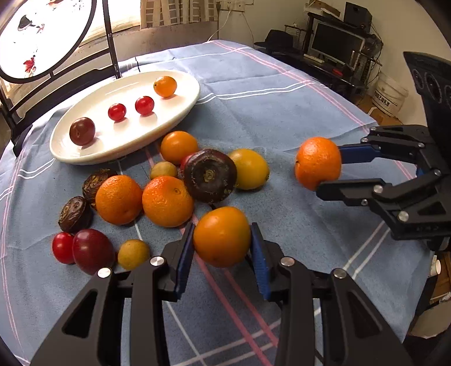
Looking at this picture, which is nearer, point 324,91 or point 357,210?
point 357,210

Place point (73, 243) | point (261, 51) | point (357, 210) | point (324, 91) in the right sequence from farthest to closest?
point (261, 51)
point (324, 91)
point (357, 210)
point (73, 243)

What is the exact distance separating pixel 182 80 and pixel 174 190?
0.232 m

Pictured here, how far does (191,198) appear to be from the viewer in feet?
0.468

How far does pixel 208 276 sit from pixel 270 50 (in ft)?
4.444

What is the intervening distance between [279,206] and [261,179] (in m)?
0.033

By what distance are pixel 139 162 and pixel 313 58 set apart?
1.193 metres

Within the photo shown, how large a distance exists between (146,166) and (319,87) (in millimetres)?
382

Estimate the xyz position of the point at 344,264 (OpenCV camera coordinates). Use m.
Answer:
(0.110, 0.074, 0.125)

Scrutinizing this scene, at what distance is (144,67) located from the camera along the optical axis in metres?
0.406

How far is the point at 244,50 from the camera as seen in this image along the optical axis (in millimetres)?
471

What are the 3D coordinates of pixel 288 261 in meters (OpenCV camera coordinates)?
(0.030, 0.038, 0.076)

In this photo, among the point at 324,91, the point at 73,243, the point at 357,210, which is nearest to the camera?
the point at 73,243

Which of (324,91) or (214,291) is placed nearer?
(214,291)

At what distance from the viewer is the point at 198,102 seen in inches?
10.40

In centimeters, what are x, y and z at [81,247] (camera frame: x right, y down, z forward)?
(-10.9, 4.9, 9.6)

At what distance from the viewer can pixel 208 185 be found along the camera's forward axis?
135mm

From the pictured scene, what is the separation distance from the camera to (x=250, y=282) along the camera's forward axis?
11.9 centimetres

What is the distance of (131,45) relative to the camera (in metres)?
0.714

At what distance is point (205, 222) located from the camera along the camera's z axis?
104 mm

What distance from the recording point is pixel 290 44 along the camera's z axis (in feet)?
2.936

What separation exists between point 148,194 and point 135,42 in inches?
44.39

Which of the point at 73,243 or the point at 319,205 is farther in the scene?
the point at 319,205
